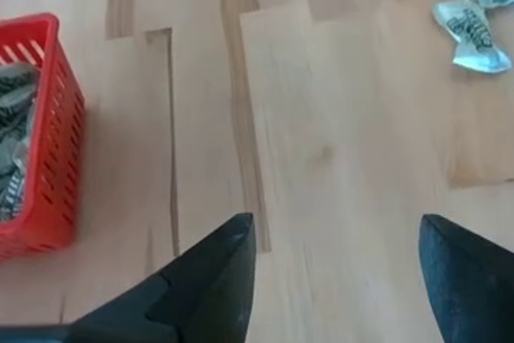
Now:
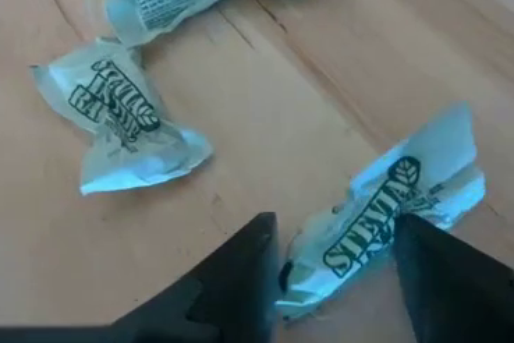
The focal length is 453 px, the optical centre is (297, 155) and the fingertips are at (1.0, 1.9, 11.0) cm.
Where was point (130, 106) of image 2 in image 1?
[479, 34]
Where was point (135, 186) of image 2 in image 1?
[474, 68]
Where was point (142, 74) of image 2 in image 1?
[487, 21]
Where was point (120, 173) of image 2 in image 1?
[471, 59]
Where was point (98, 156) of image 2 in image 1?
[462, 49]
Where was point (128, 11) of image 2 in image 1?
out of view
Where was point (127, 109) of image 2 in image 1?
[477, 34]
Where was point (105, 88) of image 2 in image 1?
[467, 22]
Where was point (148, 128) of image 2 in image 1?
[486, 46]
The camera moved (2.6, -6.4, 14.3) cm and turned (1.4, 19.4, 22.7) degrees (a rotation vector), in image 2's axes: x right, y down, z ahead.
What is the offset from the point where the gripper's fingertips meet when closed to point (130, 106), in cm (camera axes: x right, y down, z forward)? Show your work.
Match in image 1: (479, 34)
Lens distortion: small
Without the rotation = (479, 34) rotated by (-1.4, -19.4, -22.7) degrees = (266, 24)
Disparity in x = 266 − 130 = 136 px
Pixels from centre = 266 − 297 = -31 px
Depth = (focal length × move right − pixels from centre × move ahead) / disparity = (453 × 2.6 − (-31) × 14.3) / 136 = (1177.8 − (-443.3)) / 136 = 1621.1 / 136 = 11.9 cm
Right of the camera = (x − centre x) × depth / focal length = (130 − 297) × 11.9 / 453 = -4.4 cm
Down from the camera = (y − centre y) × depth / focal length = (106 − 155) × 11.9 / 453 = -1.3 cm
Offset = (right, down, depth) − fingertips = (-4.4, -1.3, 11.9) − (1.0, 1.9, 11.0) = (-5.4, -3.2, 0.9) cm
Between the fingers? no
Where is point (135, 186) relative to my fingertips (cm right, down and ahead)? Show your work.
Match in image 1: (474, 68)
Lens distortion: small
Without the rotation = (474, 68) rotated by (-1.4, -19.4, -22.7) degrees = (274, 55)
Disparity in x = 274 − 135 = 139 px
Pixels from centre = 274 − 297 = -23 px
Depth = (focal length × move right − pixels from centre × move ahead) / disparity = (453 × 2.6 − (-23) × 14.3) / 139 = (1177.8 − (-328.9)) / 139 = 1506.7 / 139 = 10.8 cm
Right of the camera = (x − centre x) × depth / focal length = (135 − 297) × 10.8 / 453 = -3.9 cm
Down from the camera = (y − centre y) × depth / focal length = (186 − 155) × 10.8 / 453 = 0.7 cm
Offset = (right, down, depth) − fingertips = (-3.9, 0.7, 10.8) − (1.0, 1.9, 11.0) = (-4.9, -1.2, -0.2) cm
Between the fingers? maybe
